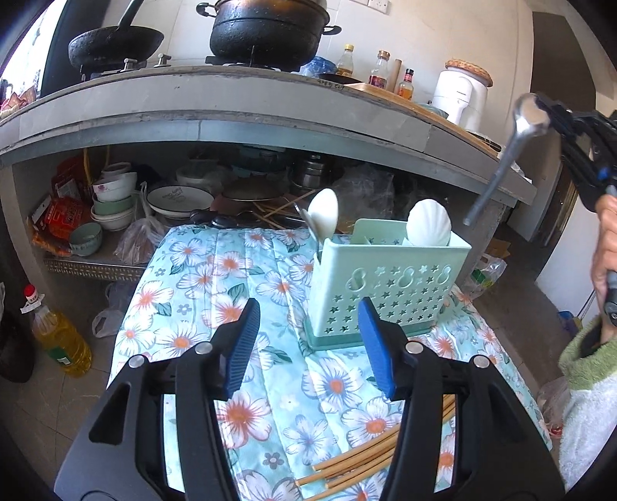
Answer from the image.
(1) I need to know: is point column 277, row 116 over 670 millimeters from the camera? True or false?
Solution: False.
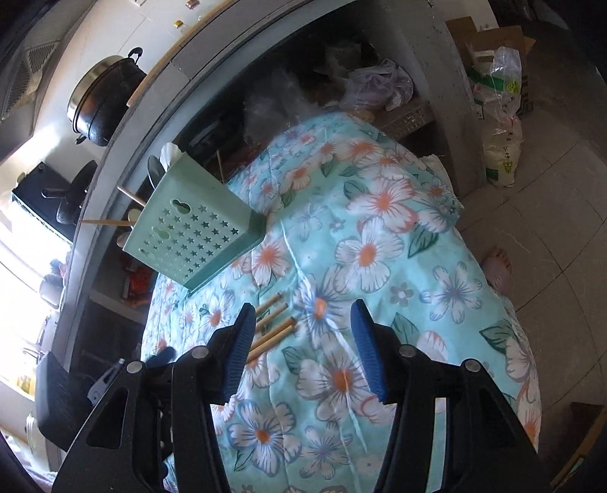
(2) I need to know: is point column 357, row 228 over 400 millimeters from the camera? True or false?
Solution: False.
